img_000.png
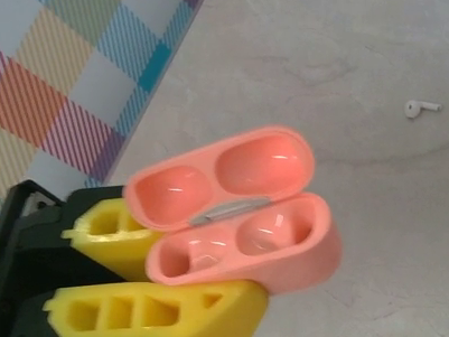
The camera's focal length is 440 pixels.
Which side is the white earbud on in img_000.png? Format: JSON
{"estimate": "right"}
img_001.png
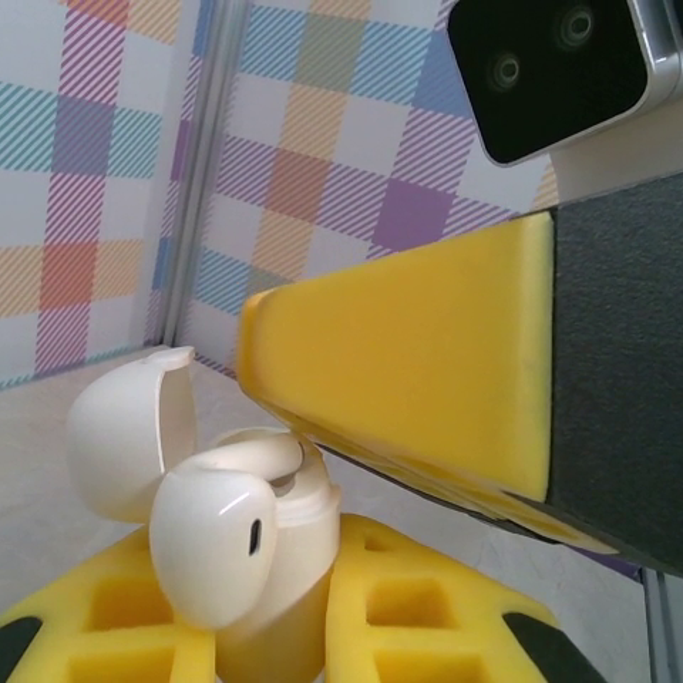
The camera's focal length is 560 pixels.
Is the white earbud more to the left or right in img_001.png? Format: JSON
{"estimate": "left"}
